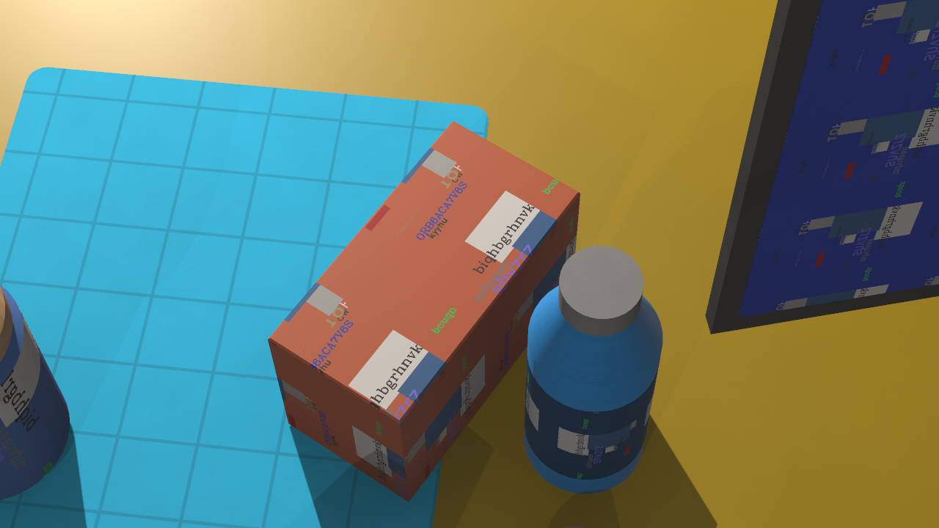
The segment joining the point at (487, 397) and the bottle at pixel (591, 372) has a length of 4.5 inches.
The Euclidean distance from the point at (608, 296) to the box at pixel (425, 309) measures 3.5 inches.
The range from the camera to the point at (372, 392) is 25.2 inches.
The distance from the camera to the point at (608, 296) is 23.5 inches.
From the lens, the box at pixel (425, 309) is about 25.9 inches away.
